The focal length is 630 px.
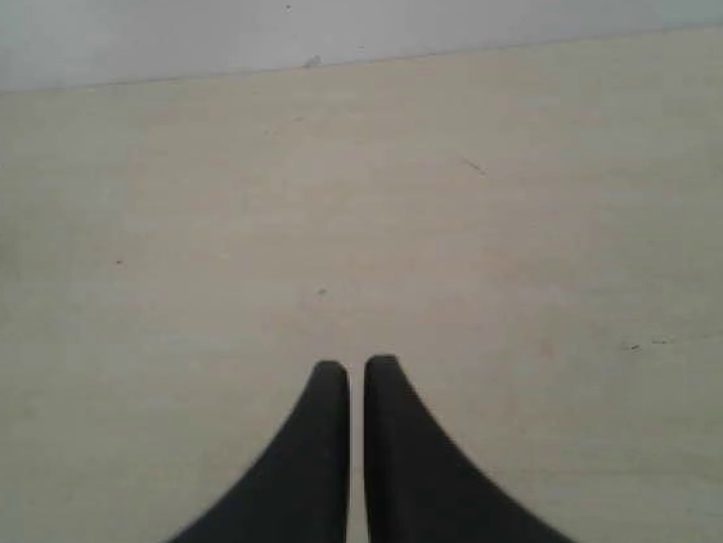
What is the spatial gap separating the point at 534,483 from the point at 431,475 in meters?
0.237

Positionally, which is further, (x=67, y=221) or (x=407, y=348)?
(x=67, y=221)

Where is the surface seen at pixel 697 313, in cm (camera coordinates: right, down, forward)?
(18.7, 2.3, 36.0)

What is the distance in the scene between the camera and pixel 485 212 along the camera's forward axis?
45.7 centimetres

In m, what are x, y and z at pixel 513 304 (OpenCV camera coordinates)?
(0.091, 0.019, 0.382)

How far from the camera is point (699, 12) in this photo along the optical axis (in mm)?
614

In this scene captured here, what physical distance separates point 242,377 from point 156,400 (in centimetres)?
4.8

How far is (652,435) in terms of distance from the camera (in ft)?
1.002

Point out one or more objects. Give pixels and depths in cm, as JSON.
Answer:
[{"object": "bare table", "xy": [457, 237], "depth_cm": 43.9}]

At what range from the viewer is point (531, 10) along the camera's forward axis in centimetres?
62.9

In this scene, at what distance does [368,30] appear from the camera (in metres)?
0.665

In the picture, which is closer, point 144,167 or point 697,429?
point 697,429

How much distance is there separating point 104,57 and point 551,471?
26.46 inches

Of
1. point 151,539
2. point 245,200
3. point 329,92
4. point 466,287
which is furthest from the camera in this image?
point 329,92

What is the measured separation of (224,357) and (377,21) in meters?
0.433

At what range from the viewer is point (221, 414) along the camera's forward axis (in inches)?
13.57

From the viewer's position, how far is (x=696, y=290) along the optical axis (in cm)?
37.4

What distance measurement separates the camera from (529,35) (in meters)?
0.647
